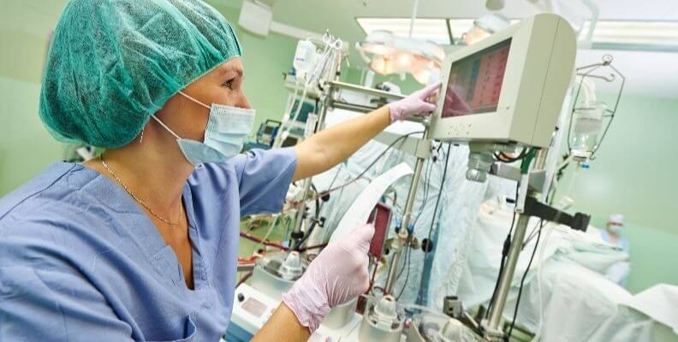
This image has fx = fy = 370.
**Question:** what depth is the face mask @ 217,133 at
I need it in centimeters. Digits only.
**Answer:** 56.7

